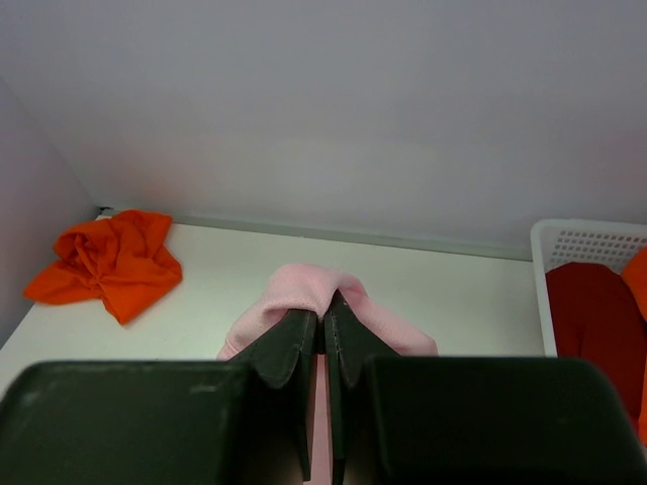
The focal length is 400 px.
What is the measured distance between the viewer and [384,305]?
665mm

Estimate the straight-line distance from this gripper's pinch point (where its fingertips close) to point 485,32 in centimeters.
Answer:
44.9

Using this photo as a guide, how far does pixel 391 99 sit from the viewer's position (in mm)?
550

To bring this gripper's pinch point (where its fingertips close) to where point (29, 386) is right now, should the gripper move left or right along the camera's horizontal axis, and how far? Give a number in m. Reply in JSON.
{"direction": "left", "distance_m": 0.024}

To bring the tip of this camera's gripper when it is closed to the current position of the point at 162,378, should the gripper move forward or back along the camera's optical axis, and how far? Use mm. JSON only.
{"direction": "back", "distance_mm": 116}

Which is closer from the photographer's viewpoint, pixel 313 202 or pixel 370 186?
pixel 370 186

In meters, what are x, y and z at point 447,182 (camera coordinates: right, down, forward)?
(0.205, -0.094, 0.639)

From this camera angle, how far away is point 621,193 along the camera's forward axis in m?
0.585

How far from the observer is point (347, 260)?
730 mm

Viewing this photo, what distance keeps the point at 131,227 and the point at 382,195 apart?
485 millimetres

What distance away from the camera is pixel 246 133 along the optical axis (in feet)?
2.130

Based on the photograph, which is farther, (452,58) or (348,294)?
(452,58)

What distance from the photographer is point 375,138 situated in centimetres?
60.4

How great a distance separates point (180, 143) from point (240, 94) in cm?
16.9

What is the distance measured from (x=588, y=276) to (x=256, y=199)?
57.0 cm

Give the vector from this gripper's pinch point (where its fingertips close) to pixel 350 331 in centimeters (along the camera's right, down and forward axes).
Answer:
(0.7, 0.1, -5.2)

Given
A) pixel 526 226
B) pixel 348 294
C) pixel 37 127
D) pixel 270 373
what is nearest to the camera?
pixel 270 373

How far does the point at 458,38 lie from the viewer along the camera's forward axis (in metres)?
0.470

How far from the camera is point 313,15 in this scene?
1.586 feet

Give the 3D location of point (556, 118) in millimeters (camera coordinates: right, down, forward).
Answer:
(312, -161, 520)

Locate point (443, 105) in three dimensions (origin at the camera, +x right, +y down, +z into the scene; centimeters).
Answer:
(16.8, -18.4, 53.9)

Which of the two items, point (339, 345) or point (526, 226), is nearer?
point (339, 345)

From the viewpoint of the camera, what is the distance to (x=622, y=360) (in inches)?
19.37

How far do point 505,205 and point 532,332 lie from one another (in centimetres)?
20.5

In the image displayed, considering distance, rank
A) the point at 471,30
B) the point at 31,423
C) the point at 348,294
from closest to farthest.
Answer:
the point at 31,423, the point at 348,294, the point at 471,30

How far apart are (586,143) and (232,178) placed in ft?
1.850

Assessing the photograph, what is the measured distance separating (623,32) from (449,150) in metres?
0.231
